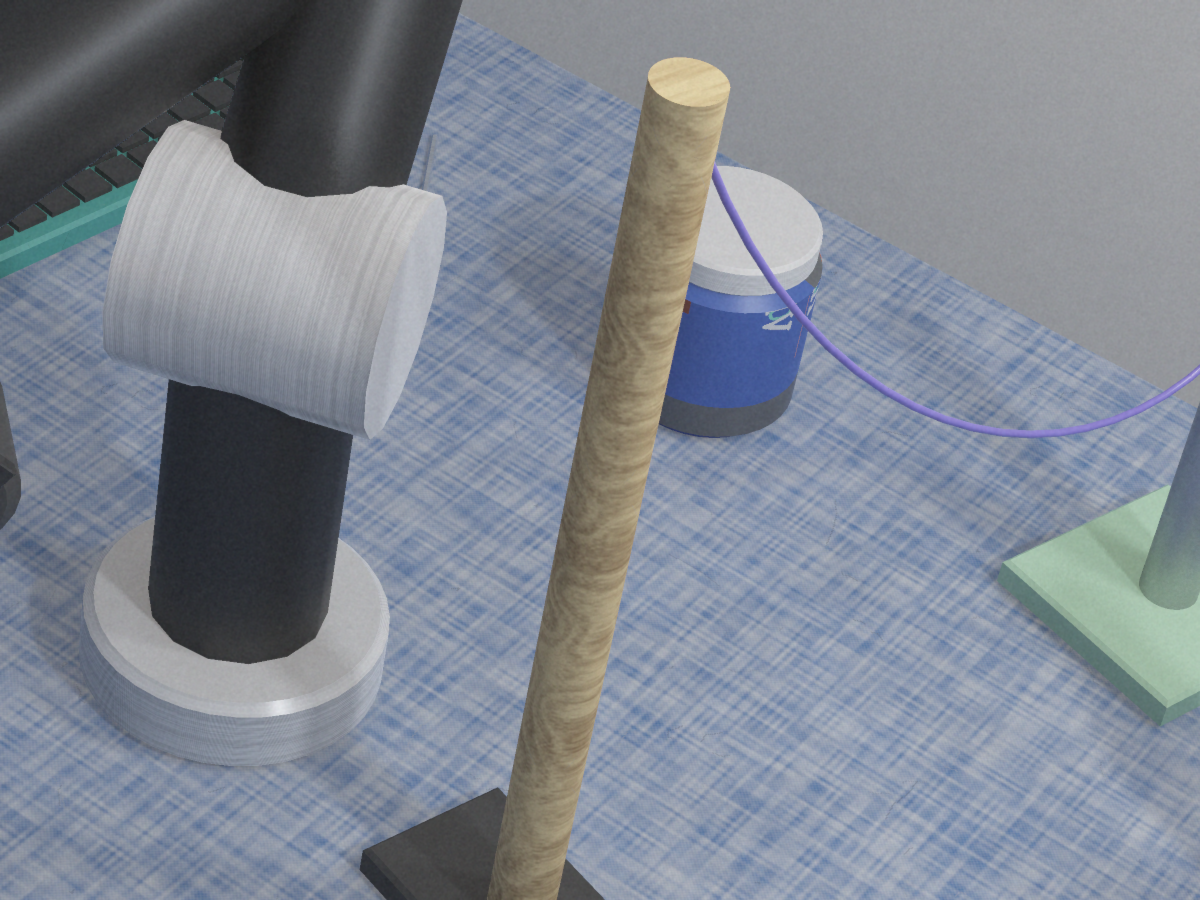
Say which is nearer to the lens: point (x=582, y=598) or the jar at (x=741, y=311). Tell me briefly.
I'd say point (x=582, y=598).
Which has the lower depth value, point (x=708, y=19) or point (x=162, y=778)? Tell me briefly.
Point (x=162, y=778) is the nearer one.
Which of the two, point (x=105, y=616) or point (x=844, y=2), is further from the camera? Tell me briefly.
Point (x=844, y=2) lies farther out.
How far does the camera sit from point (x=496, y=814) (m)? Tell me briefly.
Estimated at 1.42 meters.
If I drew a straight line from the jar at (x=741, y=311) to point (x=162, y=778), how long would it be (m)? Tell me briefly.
Straight line: 0.33 meters.
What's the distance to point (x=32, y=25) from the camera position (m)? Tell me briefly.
Roughly 1.27 meters.
